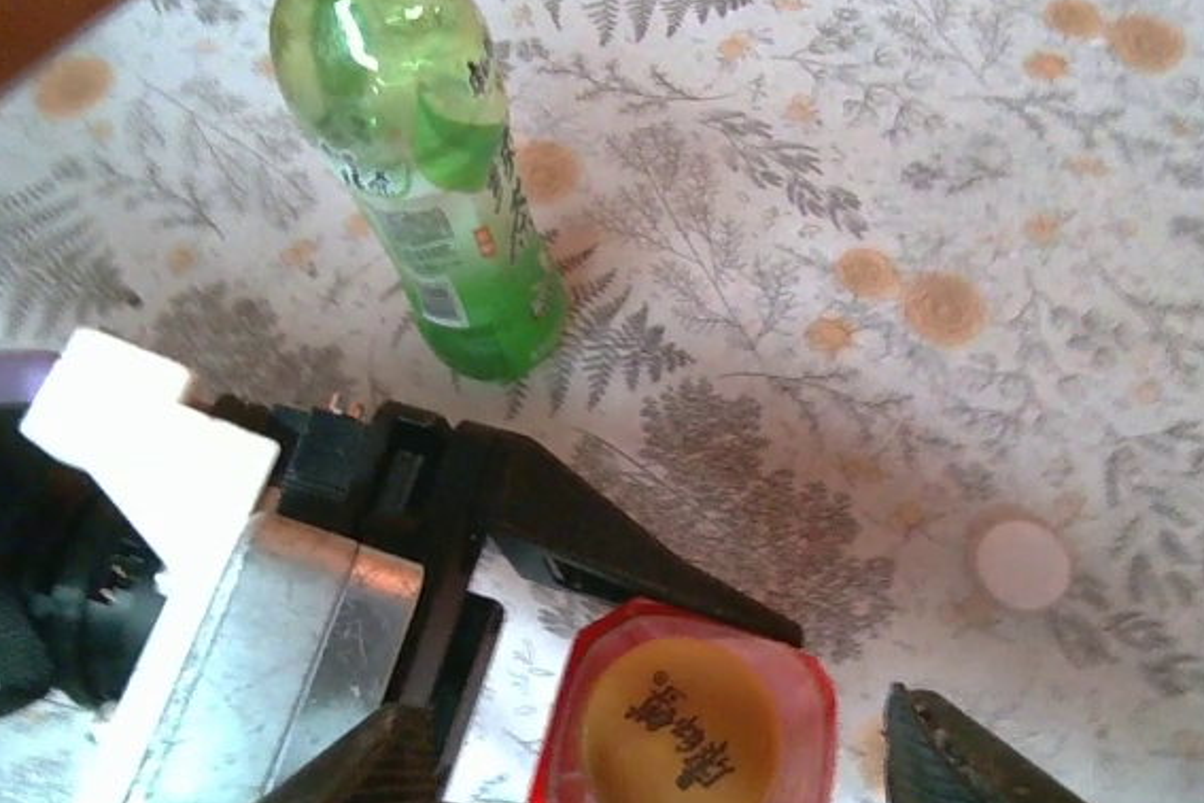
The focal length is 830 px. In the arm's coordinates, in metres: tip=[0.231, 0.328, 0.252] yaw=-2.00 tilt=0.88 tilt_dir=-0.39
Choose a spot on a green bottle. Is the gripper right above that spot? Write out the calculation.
Green bottle: pixel (381, 47)
Going straight down, the gripper lands at: (674, 762)
Offset right in the image ≈ -0.076 m
Offset up in the image ≈ 0.187 m
Image right, in the arm's axes = (cos(yaw), sin(yaw)) = (cos(-2.00), sin(-2.00)) = (-0.416, -0.909)
Image up, in the arm's axes = (-sin(yaw), cos(yaw)) = (0.909, -0.416)
Move = offset right × image right + offset up × image up = -0.076 × (-0.416, -0.909) + 0.187 × (0.909, -0.416) = (0.202, -0.009) m
Target = tip + move = (0.231, 0.328) + (0.202, -0.009) = (0.433, 0.319) m
Distance to move = √(0.202² + (-0.009)²) = 0.202 m
Lined up (within 0.02 m)? 0.202 ≥ 0.02, so no
